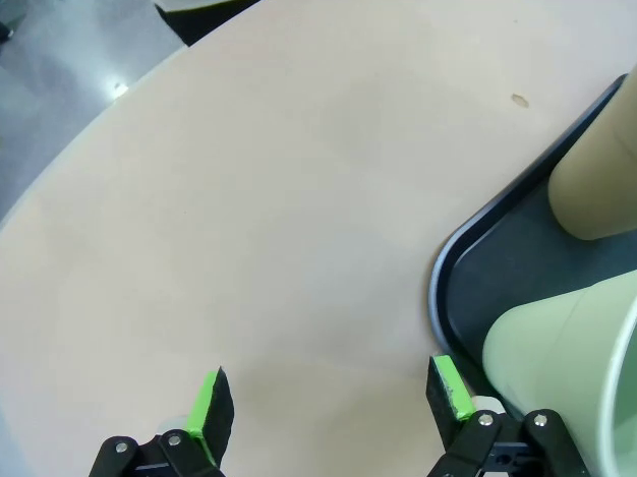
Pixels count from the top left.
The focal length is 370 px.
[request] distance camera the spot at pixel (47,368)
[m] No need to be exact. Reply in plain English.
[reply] The spot at pixel (47,368) sits 0.26 m from the camera.
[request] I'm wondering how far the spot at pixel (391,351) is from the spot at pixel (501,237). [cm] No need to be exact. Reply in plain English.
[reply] The 3D distance between the spot at pixel (501,237) and the spot at pixel (391,351) comes to 11 cm.
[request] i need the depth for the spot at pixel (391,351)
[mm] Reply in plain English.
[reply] The estimated depth of the spot at pixel (391,351) from the camera is 230 mm.
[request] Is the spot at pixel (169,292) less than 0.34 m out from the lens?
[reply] Yes.
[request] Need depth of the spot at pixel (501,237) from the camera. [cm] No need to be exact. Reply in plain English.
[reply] In camera coordinates, the spot at pixel (501,237) has a depth of 23 cm.
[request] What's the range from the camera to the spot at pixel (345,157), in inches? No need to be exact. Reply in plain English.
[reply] The spot at pixel (345,157) appears at a camera distance of 10 in.
